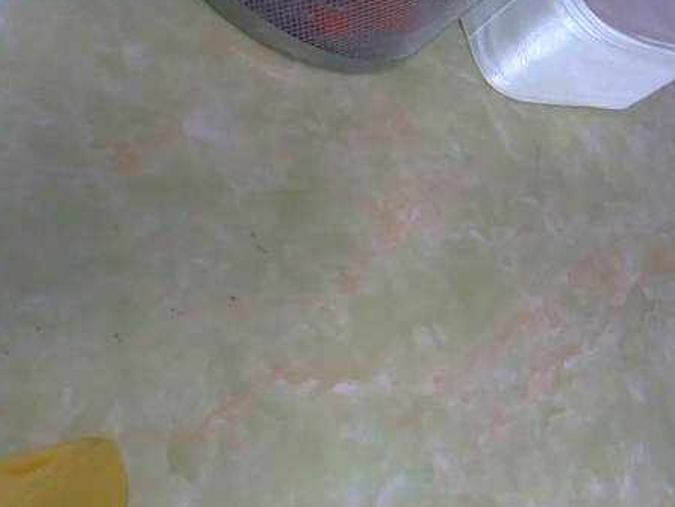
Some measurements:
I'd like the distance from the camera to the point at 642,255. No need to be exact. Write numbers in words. forty-eight centimetres
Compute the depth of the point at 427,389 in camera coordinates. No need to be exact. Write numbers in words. thirty-two centimetres
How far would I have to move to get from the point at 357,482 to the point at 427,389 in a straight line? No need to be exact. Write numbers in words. six centimetres
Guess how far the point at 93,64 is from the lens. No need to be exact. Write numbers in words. twenty-nine centimetres
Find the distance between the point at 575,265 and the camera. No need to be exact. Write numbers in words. forty-three centimetres
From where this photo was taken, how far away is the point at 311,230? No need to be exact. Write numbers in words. thirty-two centimetres
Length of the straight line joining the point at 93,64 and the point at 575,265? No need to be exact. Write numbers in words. thirty-four centimetres
